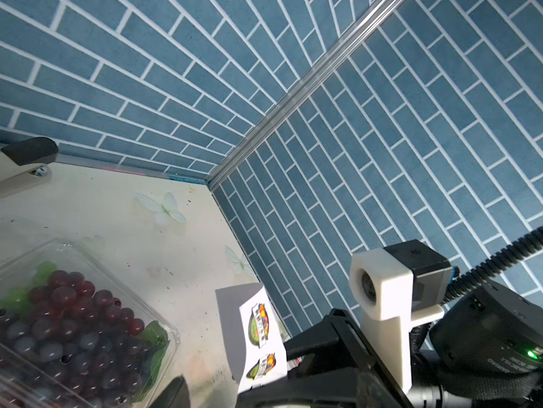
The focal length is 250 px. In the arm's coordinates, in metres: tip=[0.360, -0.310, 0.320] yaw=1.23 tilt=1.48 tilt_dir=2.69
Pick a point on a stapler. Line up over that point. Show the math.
Stapler: pixel (13, 169)
Going straight down, the gripper lands: below the image
Error right in the image ≈ -0.201 m
Error up in the image ≈ 0.252 m
Image right, in the arm's axes = (cos(yaw), sin(yaw)) = (cos(1.23), sin(1.23)) = (0.334, 0.942)
Image up, in the arm's axes = (-sin(yaw), cos(yaw)) = (-0.942, 0.334)
Move = error right × image right + error up × image up = -0.201 × (0.334, 0.942) + 0.252 × (-0.942, 0.334) = (-0.305, -0.105) m
Target = tip + move = (0.360, -0.310) + (-0.305, -0.105) = (0.055, -0.415) m
Length of the move = √((-0.305)² + (-0.105)²) = 0.323 m
Lined up already (within 0.02 m)? 0.323 ≥ 0.02, so no
